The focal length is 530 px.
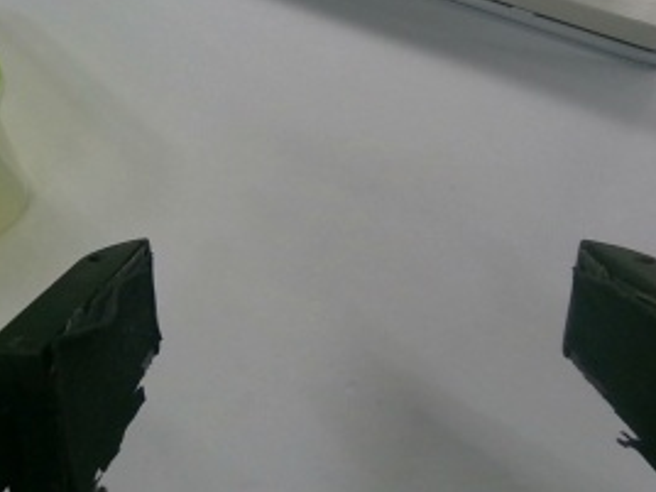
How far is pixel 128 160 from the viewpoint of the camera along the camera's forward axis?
19.6cm

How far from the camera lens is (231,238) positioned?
17.7 centimetres

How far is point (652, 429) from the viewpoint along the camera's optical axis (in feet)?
0.256

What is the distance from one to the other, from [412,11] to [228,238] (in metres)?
0.145

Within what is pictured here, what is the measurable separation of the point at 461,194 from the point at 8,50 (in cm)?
20.7

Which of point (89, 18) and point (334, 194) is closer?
point (334, 194)

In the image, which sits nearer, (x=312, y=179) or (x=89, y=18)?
(x=312, y=179)

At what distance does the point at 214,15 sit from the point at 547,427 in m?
0.216

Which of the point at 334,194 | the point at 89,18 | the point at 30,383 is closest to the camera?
the point at 30,383

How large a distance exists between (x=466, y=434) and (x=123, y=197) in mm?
136

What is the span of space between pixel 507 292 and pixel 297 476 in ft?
0.272

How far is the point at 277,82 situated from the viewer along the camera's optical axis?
0.718 feet

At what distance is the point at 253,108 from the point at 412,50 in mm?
75

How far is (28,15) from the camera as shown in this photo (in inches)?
9.65

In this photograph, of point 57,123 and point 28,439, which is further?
point 57,123

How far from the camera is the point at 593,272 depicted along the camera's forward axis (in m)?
0.089

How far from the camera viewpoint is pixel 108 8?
0.812ft

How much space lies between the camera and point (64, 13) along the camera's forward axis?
24.6cm

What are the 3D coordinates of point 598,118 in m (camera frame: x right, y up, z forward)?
(0.104, 0.049, 0.207)

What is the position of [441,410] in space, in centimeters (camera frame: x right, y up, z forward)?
(3.1, -4.5, 14.6)

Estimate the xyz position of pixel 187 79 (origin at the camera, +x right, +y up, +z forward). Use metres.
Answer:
(-0.059, 0.070, 0.220)

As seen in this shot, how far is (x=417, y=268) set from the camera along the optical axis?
171mm

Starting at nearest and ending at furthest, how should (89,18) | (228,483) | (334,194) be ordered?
(228,483) < (334,194) < (89,18)
